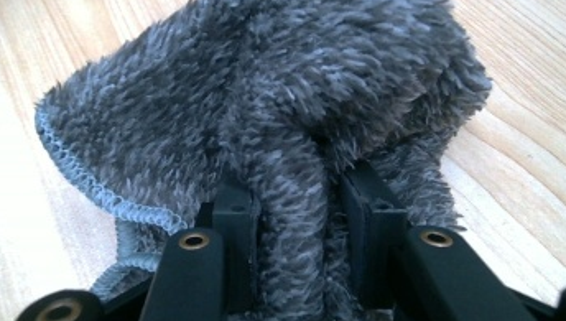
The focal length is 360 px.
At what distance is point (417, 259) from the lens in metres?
0.06

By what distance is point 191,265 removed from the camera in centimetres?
5.8

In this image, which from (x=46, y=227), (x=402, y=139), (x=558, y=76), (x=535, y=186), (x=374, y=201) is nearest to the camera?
(x=374, y=201)

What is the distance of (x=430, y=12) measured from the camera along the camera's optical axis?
0.258ft

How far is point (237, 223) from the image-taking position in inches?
2.76

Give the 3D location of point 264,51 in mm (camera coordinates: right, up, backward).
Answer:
(-4, 24, -79)

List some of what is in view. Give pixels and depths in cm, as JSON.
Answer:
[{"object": "cloth", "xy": [285, 83], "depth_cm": 7.5}]

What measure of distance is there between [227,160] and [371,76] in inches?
1.44

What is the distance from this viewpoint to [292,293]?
0.08 metres

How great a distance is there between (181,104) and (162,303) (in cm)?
4.7

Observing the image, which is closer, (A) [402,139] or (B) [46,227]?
(A) [402,139]

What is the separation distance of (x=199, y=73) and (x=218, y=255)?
0.04 metres

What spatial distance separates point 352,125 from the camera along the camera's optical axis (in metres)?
0.08

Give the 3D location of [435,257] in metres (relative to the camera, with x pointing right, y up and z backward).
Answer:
(0.026, -0.016, -0.062)

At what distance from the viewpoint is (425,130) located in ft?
0.31

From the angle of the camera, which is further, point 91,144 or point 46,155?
point 46,155

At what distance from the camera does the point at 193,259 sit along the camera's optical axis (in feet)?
0.20

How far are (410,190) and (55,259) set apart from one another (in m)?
0.11
